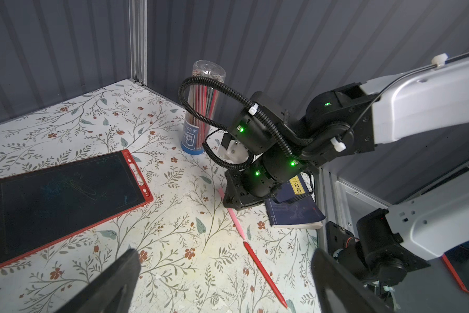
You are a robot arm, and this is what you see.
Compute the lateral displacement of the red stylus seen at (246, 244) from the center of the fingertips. 4.3 cm right.
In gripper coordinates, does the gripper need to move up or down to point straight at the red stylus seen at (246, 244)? Down.
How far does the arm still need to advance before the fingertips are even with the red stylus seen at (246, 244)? Around 17.3 cm.
